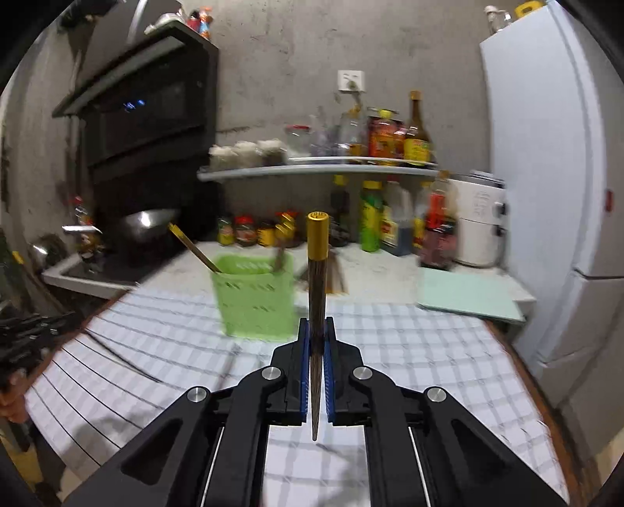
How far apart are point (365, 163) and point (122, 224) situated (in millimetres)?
976

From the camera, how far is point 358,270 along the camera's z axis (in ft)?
2.194

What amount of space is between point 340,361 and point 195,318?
459mm

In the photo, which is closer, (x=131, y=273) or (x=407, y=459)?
(x=407, y=459)

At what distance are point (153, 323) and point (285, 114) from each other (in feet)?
2.521

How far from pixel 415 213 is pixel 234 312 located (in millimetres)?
630

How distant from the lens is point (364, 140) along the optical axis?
2.292ft

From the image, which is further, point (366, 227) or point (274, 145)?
point (366, 227)

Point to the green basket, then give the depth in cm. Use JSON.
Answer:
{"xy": [254, 300], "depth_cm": 37.8}

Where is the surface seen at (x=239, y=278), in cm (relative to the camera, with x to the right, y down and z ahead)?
(-11.8, 2.0, 36.2)

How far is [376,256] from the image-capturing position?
0.764 metres

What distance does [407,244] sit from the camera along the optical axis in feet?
2.489

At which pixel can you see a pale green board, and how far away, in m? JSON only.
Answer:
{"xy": [468, 296], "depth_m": 0.495}

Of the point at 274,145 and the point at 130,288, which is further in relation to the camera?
the point at 274,145

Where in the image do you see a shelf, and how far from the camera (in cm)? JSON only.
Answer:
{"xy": [320, 169], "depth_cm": 68.0}

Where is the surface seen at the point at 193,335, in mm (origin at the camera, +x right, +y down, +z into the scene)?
(-233, 132, 404)

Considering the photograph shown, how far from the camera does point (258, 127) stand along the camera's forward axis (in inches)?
29.79

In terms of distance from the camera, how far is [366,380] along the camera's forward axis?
0.233ft

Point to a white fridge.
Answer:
(553, 187)

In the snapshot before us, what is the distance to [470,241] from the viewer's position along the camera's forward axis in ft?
2.064

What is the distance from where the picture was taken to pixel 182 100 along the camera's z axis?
0.657 metres
